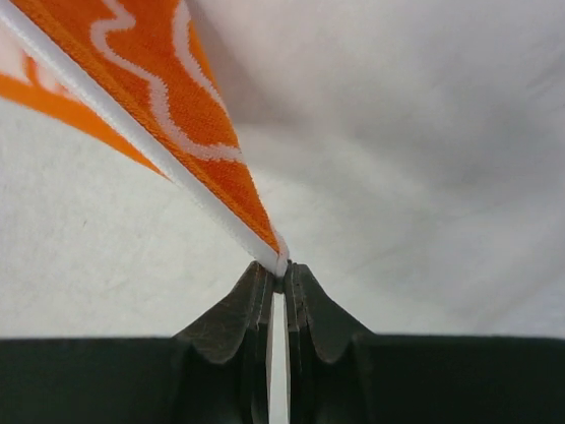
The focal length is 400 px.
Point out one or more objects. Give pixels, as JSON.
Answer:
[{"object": "orange towel", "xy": [162, 94]}]

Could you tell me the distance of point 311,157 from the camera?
0.23m

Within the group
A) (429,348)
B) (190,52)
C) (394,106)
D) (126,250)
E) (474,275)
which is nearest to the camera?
(429,348)

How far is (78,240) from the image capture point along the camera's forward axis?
11.08 inches

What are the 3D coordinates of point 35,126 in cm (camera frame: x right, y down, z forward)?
(-15.0, -5.2, 23.9)

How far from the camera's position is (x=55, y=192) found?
262 millimetres

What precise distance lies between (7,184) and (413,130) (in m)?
0.26

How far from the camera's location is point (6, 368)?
0.102 ft

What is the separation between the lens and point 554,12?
0.581ft

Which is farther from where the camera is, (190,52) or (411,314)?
(411,314)

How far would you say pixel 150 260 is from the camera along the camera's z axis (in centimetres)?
28.2

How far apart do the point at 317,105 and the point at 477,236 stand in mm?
124

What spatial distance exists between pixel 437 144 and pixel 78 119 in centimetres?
20.3

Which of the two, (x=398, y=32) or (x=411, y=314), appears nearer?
(x=398, y=32)

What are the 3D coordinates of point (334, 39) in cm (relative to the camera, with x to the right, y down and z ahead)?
(2.6, -8.4, 19.4)

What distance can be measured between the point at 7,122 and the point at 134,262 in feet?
0.39

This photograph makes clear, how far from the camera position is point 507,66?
0.625 ft

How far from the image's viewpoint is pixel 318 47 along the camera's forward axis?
197 mm
